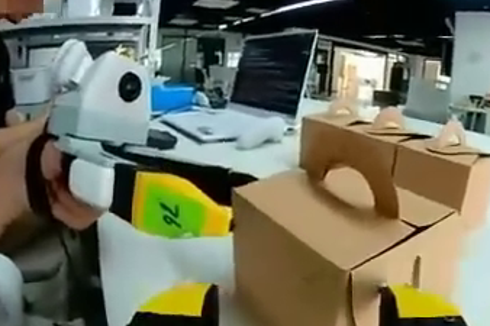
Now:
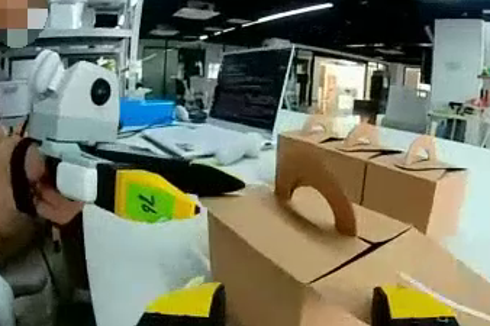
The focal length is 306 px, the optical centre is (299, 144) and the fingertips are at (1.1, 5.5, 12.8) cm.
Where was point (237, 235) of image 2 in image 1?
[268, 217]
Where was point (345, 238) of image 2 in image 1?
[387, 221]
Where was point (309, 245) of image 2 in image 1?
[348, 228]
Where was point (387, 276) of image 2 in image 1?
[428, 263]
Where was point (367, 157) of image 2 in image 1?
[397, 140]
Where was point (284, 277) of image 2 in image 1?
[320, 263]
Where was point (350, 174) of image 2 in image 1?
[383, 156]
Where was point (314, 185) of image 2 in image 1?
[351, 165]
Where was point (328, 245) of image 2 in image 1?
[369, 228]
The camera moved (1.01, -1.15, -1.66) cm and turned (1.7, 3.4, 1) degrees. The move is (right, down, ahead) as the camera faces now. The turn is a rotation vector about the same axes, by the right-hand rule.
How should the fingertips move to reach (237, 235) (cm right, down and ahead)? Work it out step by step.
Same point in image 1: (268, 217)
Lens distortion: too large to triangulate
Depth by eye ≈ 16.5 cm
Right of the camera ≈ -3.5 cm
Down from the camera ≈ 5.1 cm
Offset = (right, down, depth) − fingertips = (-3.5, 5.1, 16.5) − (1.1, 5.5, 12.8) = (-4.6, -0.4, 3.7) cm
If I closed now, would that point be between the fingertips? no
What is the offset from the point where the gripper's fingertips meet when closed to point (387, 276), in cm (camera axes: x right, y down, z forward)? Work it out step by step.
Same point in image 1: (428, 263)
Lens distortion: too large to triangulate
Depth by eye ≈ 13.4 cm
Right of the camera ≈ 4.3 cm
Down from the camera ≈ 6.4 cm
Offset = (right, down, depth) − fingertips = (4.3, 6.4, 13.4) − (1.1, 5.5, 12.8) = (3.2, 0.9, 0.6) cm
If I closed now, would that point be between the fingertips? maybe
